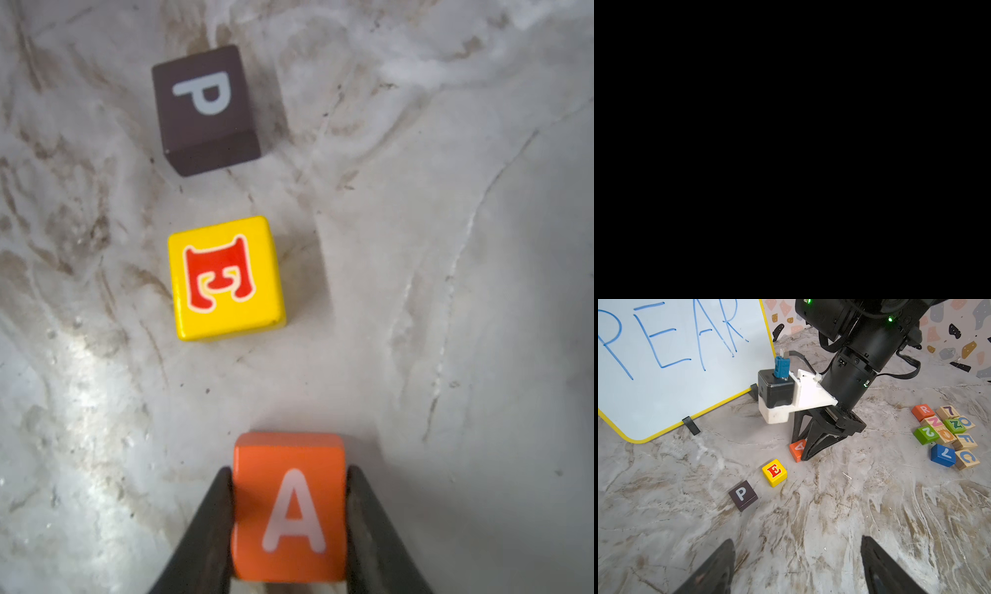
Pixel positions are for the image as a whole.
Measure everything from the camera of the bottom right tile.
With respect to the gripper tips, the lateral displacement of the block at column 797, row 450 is 0.5 cm left.
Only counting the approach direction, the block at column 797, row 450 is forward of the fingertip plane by 18.9 cm.
